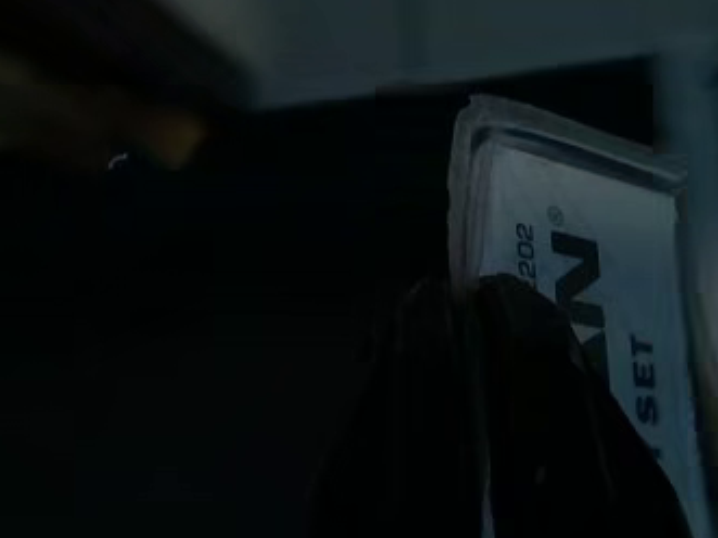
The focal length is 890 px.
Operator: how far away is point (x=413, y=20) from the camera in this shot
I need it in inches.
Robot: 26.9 in.
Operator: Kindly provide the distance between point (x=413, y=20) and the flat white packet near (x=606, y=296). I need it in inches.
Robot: 23.1 in.
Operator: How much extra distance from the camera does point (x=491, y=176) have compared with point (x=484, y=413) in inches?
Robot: 1.6 in.
